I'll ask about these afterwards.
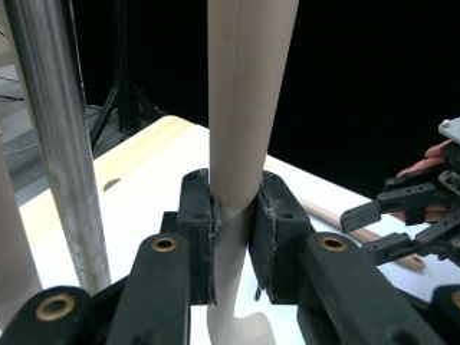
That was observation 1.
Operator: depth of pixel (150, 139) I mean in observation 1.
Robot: Depth: 60.9 cm.
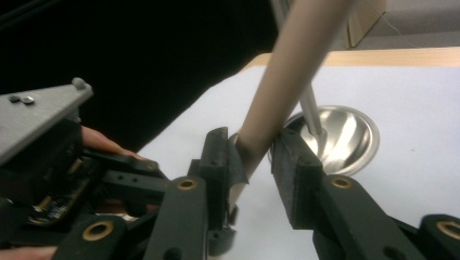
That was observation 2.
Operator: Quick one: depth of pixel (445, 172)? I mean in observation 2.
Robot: 23.4 cm from the camera.
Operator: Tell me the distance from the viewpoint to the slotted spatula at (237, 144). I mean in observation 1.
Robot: Roughly 7.8 cm.
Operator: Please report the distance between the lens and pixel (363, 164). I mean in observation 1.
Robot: It's 122.1 cm away.
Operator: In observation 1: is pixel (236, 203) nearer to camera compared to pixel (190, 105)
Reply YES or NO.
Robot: YES
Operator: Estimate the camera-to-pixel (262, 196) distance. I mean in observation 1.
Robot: It's roughly 9.4 cm from the lens.
